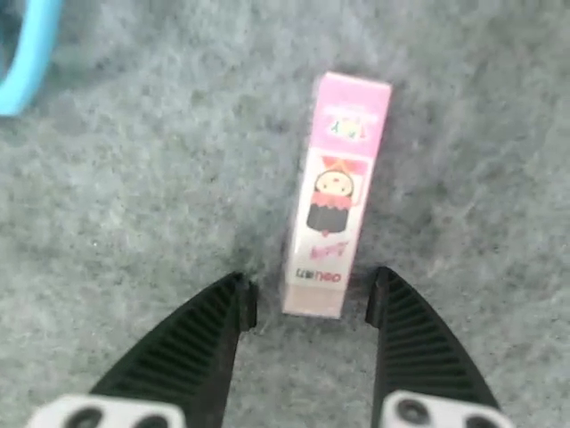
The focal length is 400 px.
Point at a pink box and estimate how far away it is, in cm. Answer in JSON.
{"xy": [351, 111], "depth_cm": 10.3}
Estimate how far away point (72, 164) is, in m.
0.107
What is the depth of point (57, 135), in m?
0.105
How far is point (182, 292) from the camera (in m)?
0.120
